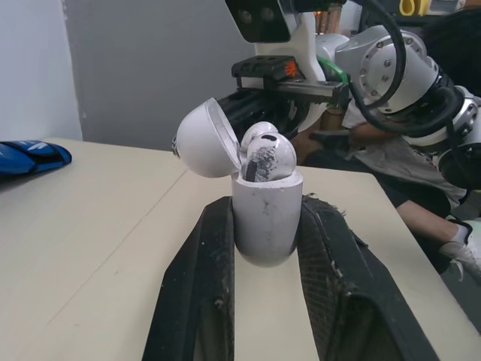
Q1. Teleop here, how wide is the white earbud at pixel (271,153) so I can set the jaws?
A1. 0.5 inches

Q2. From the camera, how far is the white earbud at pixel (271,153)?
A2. 3.2 inches

